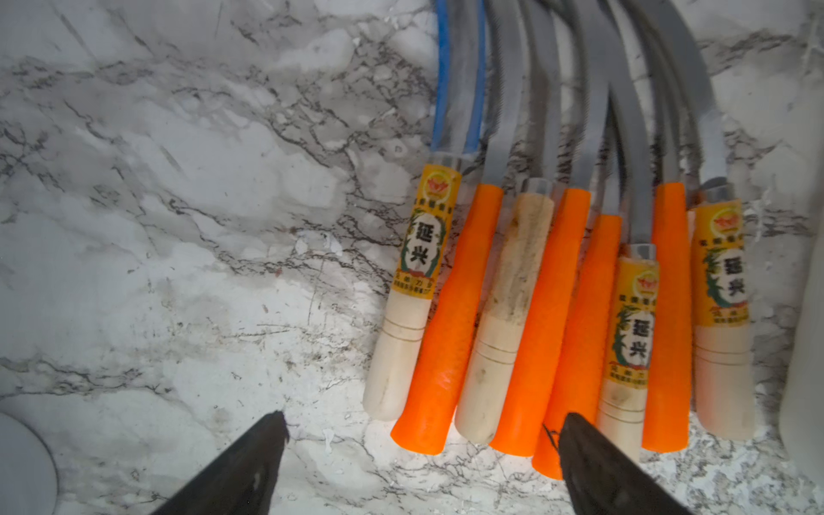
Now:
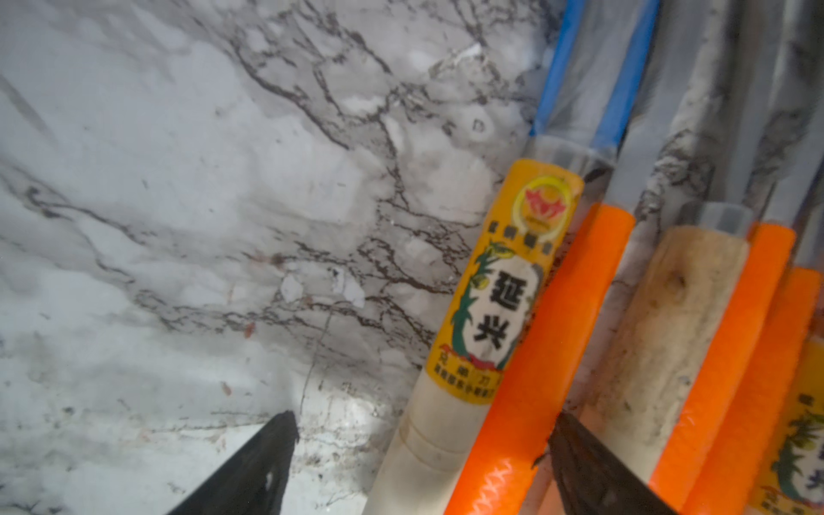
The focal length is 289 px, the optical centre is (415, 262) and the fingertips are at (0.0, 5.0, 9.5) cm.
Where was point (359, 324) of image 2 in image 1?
[340, 266]
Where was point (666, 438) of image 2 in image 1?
[521, 317]
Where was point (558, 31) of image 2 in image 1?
[436, 96]
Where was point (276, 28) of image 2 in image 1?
[290, 111]
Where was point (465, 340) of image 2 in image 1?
[406, 261]
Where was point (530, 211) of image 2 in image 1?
[429, 189]
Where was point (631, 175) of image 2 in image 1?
[494, 167]
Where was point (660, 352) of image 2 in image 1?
[508, 265]
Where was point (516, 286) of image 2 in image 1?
[428, 228]
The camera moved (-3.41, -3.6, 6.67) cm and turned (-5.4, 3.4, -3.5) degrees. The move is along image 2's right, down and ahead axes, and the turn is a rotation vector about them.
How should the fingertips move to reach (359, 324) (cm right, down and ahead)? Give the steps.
In image 1: (340, 266)
Lens distortion: small
Corrected for the turn = (340, 266) rotated by (5.4, -3.4, 3.5) degrees = (322, 233)
Disparity in y = 233 − 324 = -91 px
Pixels from centre = 233 − 262 = -29 px
Depth = (focal length × move down − pixels from centre × move ahead) / disparity = (289 × (-3.6) − (-29) × 6.67) / (-91) = (-1040.4 − (-193.43)) / (-91) = -846.97 / (-91) = 9.3 cm
Right of the camera = (x − centre x) × depth / focal length = (359 − 415) × 9.3 / 289 = -1.8 cm
Down from the camera = (y − centre y) × depth / focal length = (324 − 262) × 9.3 / 289 = 2.0 cm
From the fingertips = (right, down, depth) − fingertips = (-1.8, 2.0, 9.3) − (0.0, 5.0, 9.5) = (-1.8, -3.0, -0.2) cm
Would closing now pinch that exact spot? no
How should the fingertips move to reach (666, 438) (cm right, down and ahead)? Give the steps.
In image 1: (521, 317)
Lens distortion: small
Corrected for the turn = (521, 317) rotated by (5.4, -3.4, 3.5) degrees = (498, 294)
Disparity in x = 498 − 666 = -168 px
Pixels from centre = 498 − 415 = 83 px
Depth = (focal length × move right − pixels from centre × move ahead) / disparity = (289 × (-3.41) − 83 × 6.67) / (-168) = (-985.49 − 553.61) / (-168) = -1539.1 / (-168) = 9.2 cm
Right of the camera ≈ 8.0 cm
Down from the camera ≈ 5.3 cm
From the fingertips = (right, down, depth) − fingertips = (8.0, 5.3, 9.2) − (0.0, 5.0, 9.5) = (8.0, 0.3, -0.3) cm
Would closing now pinch that exact spot? no
